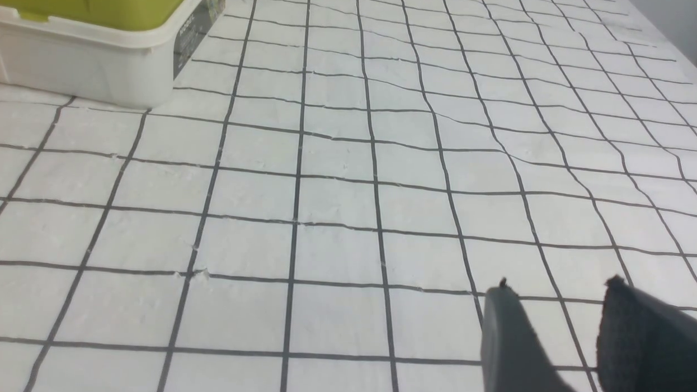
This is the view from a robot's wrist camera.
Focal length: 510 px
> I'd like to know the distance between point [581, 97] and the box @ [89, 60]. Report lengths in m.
0.42 m
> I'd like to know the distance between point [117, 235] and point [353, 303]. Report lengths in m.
0.14 m
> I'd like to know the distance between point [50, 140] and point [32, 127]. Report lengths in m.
0.02 m
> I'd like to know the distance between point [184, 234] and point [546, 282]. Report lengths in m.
0.22 m
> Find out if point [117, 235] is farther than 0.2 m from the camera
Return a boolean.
true
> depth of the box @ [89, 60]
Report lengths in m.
0.35 m
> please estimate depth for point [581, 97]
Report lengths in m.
0.49 m
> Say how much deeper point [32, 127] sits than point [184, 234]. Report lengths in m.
0.05 m
